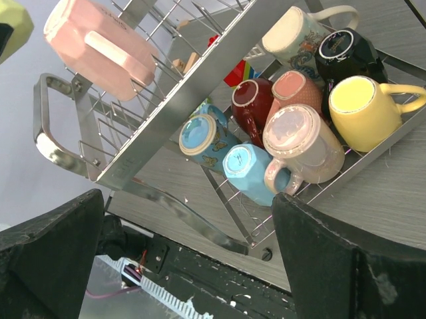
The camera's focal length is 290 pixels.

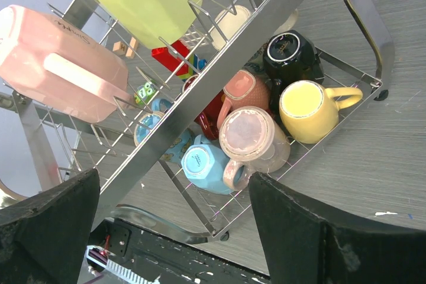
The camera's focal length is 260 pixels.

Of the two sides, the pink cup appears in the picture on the left.
